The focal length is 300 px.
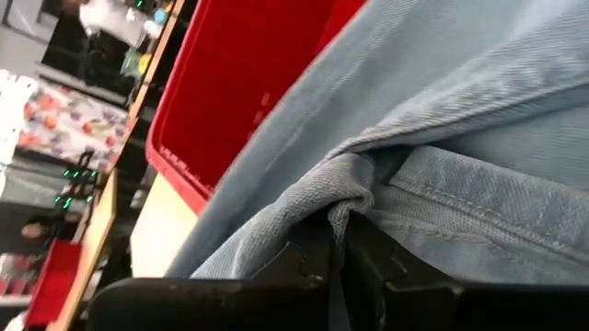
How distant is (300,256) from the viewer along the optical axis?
0.222 ft

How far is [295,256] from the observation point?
67mm

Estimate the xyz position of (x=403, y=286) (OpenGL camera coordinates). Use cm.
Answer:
(2.0, -2.2, -5.5)

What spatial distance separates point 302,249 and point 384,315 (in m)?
0.023

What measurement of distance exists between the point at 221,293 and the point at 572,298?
0.040 metres

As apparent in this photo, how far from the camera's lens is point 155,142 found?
321mm

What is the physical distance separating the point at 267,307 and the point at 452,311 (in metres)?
0.022

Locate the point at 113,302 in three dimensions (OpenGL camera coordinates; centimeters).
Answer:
(-2.2, -1.6, -3.6)

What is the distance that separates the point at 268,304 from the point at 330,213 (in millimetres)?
60

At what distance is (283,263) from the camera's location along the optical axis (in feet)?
0.211

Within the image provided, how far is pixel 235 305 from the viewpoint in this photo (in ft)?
0.116

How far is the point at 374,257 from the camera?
6.7 centimetres

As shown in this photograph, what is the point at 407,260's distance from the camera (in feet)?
0.215

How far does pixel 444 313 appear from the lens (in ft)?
0.121

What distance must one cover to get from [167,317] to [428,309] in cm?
3.4

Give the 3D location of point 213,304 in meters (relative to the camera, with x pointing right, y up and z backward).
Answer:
(-0.010, -0.016, -0.035)

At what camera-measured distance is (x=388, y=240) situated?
76mm
